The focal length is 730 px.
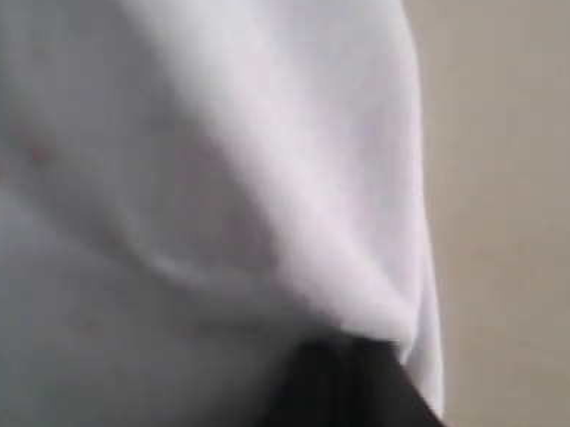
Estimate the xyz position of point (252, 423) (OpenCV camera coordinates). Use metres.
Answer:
(-0.005, 0.033, 0.118)

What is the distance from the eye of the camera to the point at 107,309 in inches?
4.31

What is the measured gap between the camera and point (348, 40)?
108 millimetres

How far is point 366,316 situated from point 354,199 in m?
0.02

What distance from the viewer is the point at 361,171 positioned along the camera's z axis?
11.3 cm

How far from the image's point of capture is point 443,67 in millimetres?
111

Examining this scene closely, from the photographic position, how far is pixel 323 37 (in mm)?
107

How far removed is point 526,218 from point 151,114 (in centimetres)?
6.4

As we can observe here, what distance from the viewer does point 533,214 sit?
0.12 m

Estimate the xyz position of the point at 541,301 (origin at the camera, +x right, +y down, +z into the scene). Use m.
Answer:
(0.046, 0.016, 0.128)

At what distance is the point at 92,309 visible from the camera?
10.9 centimetres

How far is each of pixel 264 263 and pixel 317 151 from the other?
0.061 feet

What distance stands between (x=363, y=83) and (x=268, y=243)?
0.03m

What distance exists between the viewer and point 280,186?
0.11 metres

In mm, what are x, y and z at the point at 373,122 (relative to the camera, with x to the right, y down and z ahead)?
(14, -14, 111)

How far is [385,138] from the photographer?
11.2 cm

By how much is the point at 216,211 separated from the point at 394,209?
28 mm

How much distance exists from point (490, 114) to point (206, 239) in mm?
49
